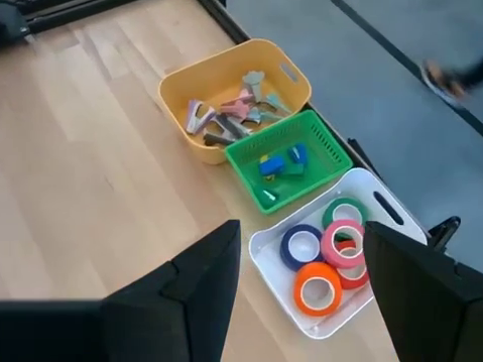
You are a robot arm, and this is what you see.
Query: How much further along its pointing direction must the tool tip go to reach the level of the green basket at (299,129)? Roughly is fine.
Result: 415 millimetres
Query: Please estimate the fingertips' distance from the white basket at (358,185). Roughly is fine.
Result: 366 millimetres
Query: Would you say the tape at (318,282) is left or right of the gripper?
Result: right
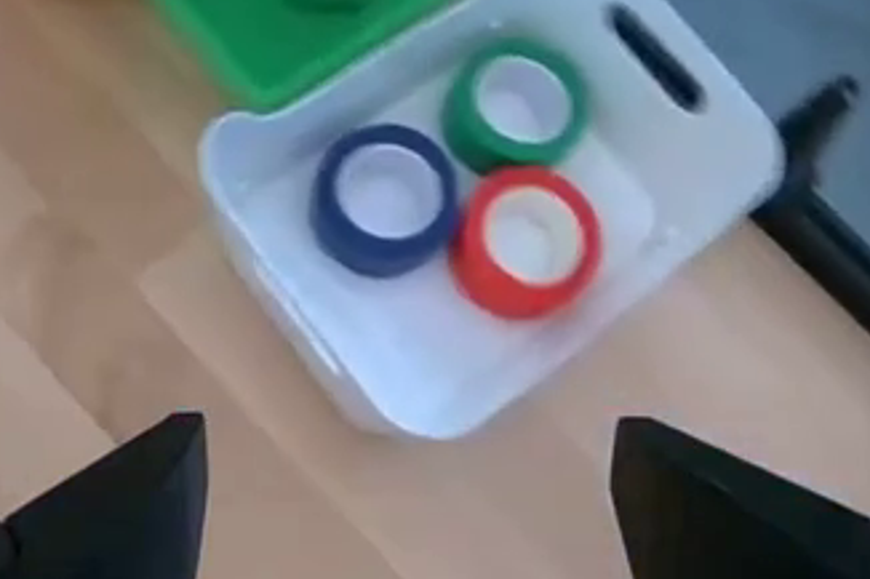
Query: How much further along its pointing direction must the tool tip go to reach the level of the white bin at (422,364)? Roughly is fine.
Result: 242 millimetres
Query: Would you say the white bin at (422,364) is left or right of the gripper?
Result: right
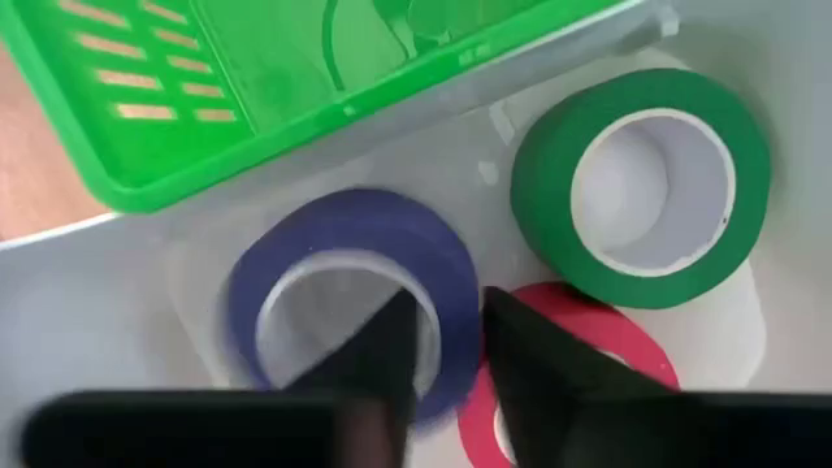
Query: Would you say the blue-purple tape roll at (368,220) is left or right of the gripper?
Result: left
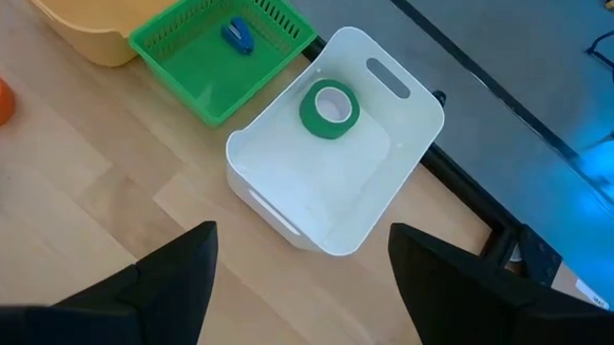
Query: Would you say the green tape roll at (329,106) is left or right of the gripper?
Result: right
